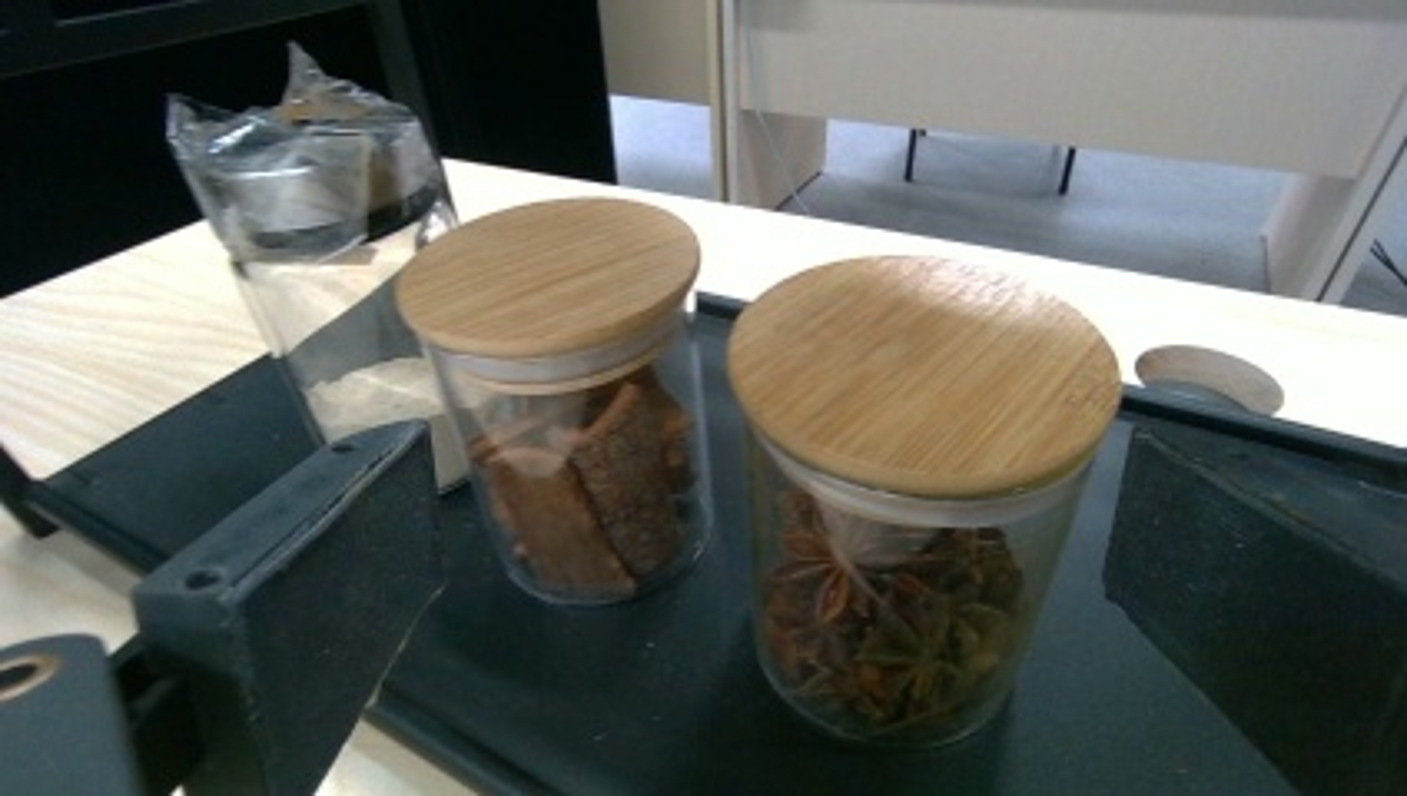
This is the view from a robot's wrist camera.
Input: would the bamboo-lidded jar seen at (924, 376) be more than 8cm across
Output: No.
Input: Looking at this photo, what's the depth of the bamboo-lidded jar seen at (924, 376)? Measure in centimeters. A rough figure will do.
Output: Its depth is about 12cm.
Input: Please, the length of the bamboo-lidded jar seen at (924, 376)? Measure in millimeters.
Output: around 104mm
